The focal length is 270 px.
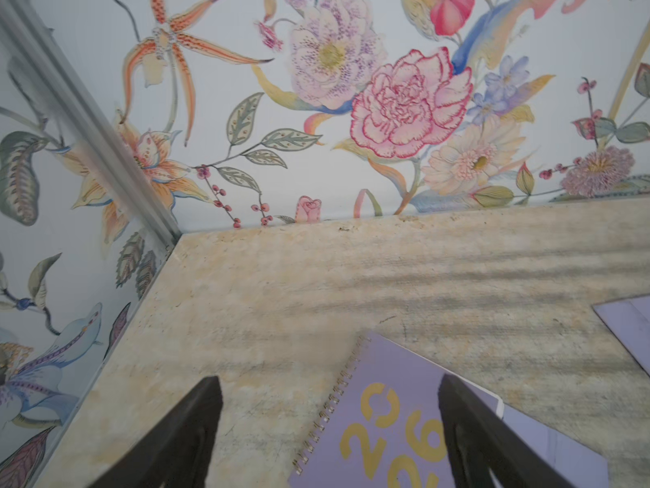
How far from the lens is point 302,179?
1.458ft

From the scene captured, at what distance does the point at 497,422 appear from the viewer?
71 millimetres

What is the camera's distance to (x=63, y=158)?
0.37 meters

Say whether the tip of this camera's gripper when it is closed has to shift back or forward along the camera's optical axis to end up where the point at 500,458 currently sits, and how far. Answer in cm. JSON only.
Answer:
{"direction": "back", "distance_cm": 3.4}

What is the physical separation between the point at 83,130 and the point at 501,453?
527mm

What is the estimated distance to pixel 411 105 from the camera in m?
0.36

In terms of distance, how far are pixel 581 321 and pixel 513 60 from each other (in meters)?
0.29

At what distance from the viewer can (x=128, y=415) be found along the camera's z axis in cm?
30.5

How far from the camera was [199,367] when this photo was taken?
0.33 m

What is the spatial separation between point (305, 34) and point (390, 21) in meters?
0.10

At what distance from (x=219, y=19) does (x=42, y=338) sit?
417mm

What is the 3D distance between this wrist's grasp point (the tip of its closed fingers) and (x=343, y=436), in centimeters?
18.7

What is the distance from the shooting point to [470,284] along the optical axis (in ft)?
1.12

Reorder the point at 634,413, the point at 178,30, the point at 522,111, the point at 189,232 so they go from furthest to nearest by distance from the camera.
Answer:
the point at 189,232 > the point at 522,111 > the point at 178,30 > the point at 634,413

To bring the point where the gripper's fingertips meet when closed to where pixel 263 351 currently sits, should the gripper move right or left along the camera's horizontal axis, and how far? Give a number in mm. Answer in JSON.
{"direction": "left", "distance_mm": 74}

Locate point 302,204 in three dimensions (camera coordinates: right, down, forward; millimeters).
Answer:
(-39, -65, 480)

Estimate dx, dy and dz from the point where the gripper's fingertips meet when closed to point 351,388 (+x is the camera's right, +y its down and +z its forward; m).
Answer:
(0.024, 0.085, 0.177)

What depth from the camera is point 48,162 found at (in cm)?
35.6

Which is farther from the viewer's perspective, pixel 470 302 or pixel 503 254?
pixel 503 254

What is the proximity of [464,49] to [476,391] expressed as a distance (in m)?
0.35

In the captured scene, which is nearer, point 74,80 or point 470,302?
point 470,302

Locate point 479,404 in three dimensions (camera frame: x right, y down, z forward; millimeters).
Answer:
(44, 43, 78)

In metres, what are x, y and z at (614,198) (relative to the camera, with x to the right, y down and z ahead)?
(0.440, -0.065, 0.403)

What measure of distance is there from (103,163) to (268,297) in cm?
31.4

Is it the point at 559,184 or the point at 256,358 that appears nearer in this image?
the point at 256,358

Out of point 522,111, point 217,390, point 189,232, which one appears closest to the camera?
point 217,390

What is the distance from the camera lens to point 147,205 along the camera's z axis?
0.47 metres
